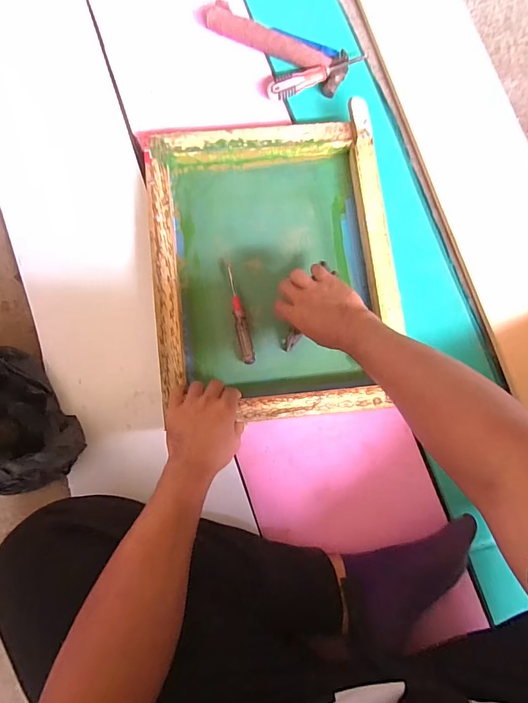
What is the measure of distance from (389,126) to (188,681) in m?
0.859

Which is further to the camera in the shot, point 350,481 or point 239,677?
point 350,481

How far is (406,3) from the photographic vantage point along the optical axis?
0.735 metres

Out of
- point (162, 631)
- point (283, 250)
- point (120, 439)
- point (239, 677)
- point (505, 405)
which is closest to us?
point (505, 405)

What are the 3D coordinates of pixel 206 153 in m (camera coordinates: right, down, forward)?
(-0.093, -0.323, 0.639)

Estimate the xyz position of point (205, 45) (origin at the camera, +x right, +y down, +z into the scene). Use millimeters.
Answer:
(-104, -541, 694)

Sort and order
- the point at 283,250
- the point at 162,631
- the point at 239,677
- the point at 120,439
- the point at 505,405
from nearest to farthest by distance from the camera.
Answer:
the point at 505,405
the point at 162,631
the point at 239,677
the point at 120,439
the point at 283,250

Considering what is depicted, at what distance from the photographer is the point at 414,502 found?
1.897 feet

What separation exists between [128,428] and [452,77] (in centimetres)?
84.0

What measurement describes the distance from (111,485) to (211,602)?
0.213 meters

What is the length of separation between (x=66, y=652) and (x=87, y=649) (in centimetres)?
2.0

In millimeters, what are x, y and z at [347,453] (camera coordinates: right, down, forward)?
(125, 154, 596)

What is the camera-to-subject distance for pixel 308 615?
50.5 centimetres

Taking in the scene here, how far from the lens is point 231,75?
69.5 centimetres

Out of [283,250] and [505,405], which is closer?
[505,405]

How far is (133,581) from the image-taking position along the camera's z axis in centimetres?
37.1

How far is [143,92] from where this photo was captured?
67.4 centimetres

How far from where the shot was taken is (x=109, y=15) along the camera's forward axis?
67.6 centimetres

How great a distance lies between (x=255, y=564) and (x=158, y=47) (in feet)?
2.788

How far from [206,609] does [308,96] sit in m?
0.794

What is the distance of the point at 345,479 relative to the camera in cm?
58.9

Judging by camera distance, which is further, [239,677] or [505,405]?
[239,677]

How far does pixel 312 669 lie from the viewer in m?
0.475
